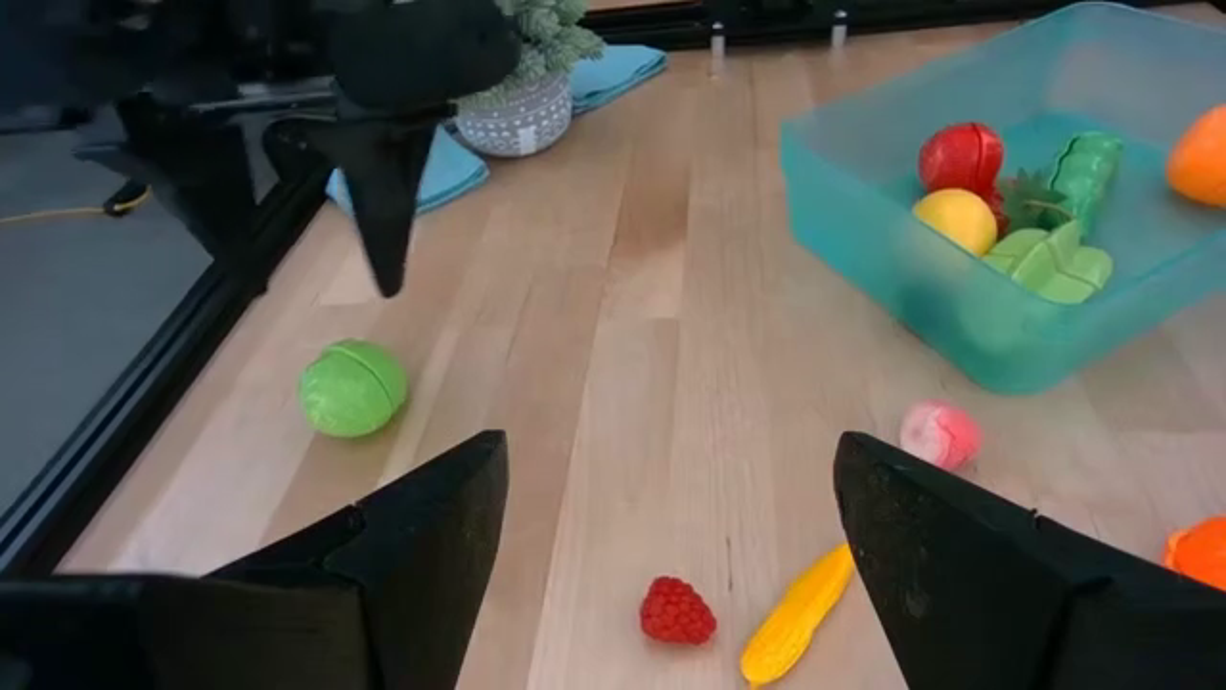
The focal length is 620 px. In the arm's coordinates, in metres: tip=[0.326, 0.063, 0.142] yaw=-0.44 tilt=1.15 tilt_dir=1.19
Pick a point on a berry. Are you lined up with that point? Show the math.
Berry: at (675, 612)
Going straight down, the gripper lands: below the image
Offset right in the image ≈ -0.008 m
Offset up in the image ≈ 0.027 m
Image right, in the arm's axes = (cos(yaw), sin(yaw)) = (cos(-0.44), sin(-0.44)) = (0.905, -0.426)
Image up, in the arm's axes = (-sin(yaw), cos(yaw)) = (0.426, 0.905)
Move = offset right · image right + offset up · image up = -0.008 · (0.905, -0.426) + 0.027 · (0.426, 0.905) = (0.004, 0.028) m
Goal = tip + move = (0.326, 0.063) + (0.004, 0.028) = (0.330, 0.091) m
Length of the move = √(0.004² + 0.028²) = 0.028 m
Lined up (within 0.02 m)? 0.028 ≥ 0.02, so no
